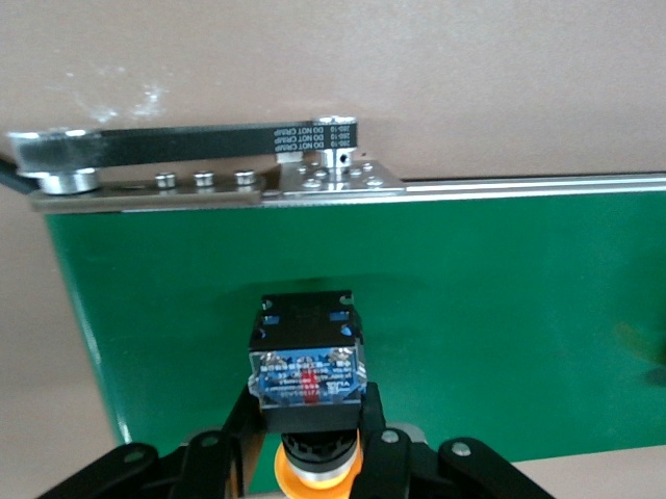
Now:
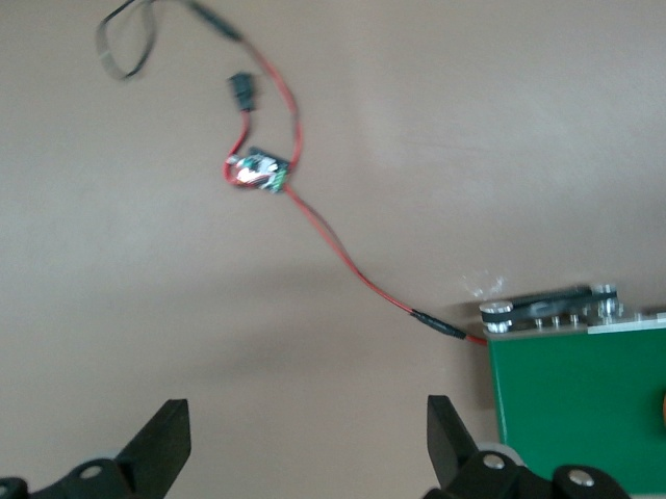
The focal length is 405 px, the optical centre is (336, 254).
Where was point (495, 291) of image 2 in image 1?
[145, 115]
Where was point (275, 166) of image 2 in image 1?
out of view
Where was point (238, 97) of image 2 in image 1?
out of view
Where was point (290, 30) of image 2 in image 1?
out of view
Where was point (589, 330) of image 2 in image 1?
[266, 202]
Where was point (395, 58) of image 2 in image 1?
out of view
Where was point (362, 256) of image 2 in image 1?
out of view
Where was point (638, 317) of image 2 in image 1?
[374, 182]
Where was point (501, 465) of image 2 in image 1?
on the gripper
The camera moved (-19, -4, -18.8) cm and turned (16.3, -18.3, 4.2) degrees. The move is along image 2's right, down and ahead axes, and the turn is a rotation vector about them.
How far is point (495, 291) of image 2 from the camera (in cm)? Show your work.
Same point in image 1: (145, 115)
Lens distortion: small
Without the rotation = (145, 115) rotated by (-16.3, 18.3, -4.2) degrees = (288, 251)
Disparity in x = 288 - 495 = -207 px
Pixels from centre = 288 - 336 = -48 px
Depth = (focal length · move right - pixels from centre · move ahead) / disparity = (405 · (-19) - (-48) · (-18.8)) / (-207) = (-7695 - 902.4) / (-207) = -8597.4 / (-207) = 41.5 cm
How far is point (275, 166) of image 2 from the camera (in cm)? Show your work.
Same point in image 1: out of view, so can't triangulate
Estimated depth ≈ 41.9 cm
